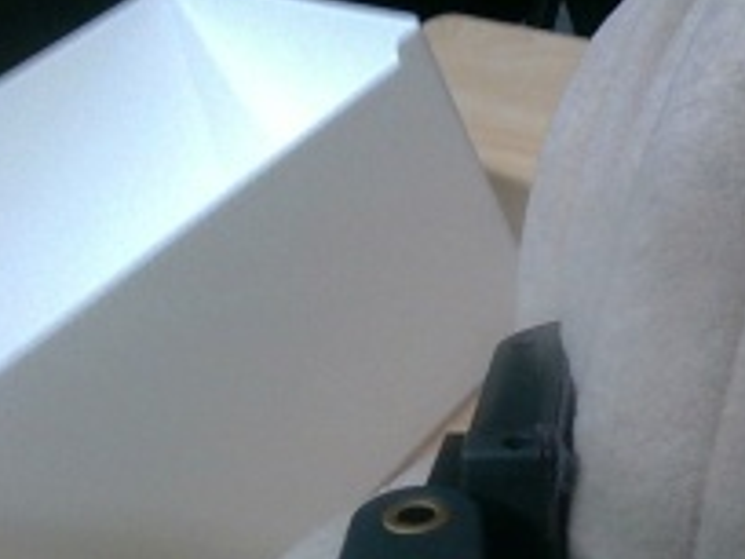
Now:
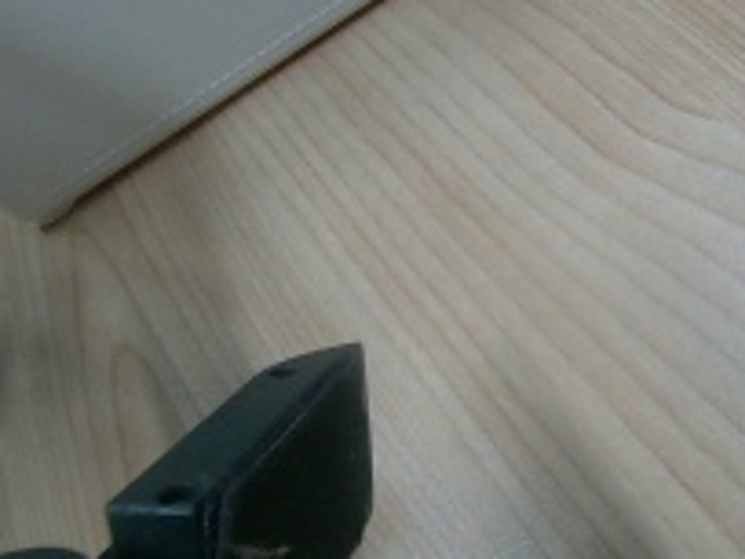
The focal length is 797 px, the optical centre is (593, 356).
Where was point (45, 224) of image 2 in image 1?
out of view
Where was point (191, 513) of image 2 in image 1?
on the gripper
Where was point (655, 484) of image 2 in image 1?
out of view
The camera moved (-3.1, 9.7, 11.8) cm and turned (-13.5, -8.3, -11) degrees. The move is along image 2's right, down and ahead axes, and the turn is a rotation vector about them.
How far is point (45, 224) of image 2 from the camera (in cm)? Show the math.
Match in image 1: out of view, so can't triangulate
Depth by eye ≈ 20.4 cm
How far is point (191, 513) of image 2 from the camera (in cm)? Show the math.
Match in image 1: it moves with the camera, so can't triangulate
Depth by eye ≈ 6.2 cm
